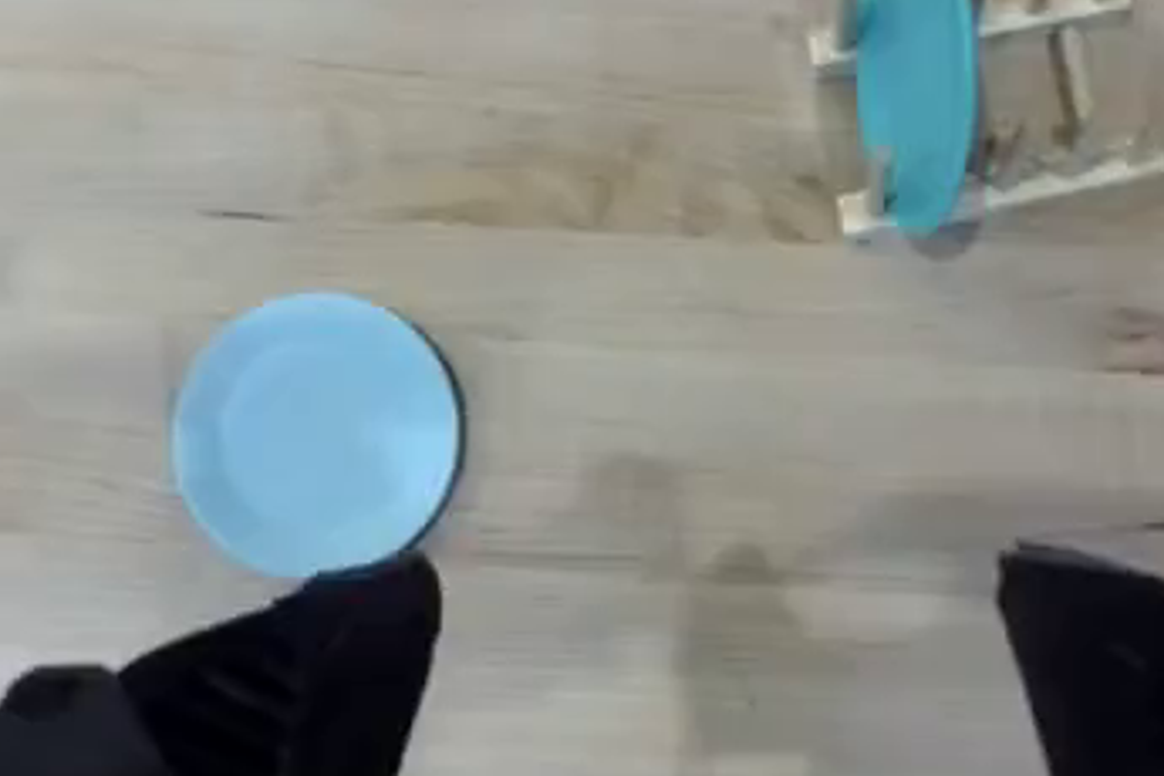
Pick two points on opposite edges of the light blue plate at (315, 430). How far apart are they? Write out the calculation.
True size: about 11.9 cm
Opposite edges: (170, 436), (463, 436)
Size in the image = 463 - 170 = 293 px
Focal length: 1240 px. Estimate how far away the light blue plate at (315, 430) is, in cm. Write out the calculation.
Depth = focal length * true size / size in the image = 1240 * 11.9 / 293 = 50.4 cm
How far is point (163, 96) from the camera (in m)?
0.51
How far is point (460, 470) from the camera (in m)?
0.49
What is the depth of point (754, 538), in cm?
48.4
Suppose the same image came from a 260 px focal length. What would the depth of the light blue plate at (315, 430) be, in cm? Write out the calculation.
Depth = focal length * true size / size in the image = 260 * 11.9 / 293 = 10.6 cm
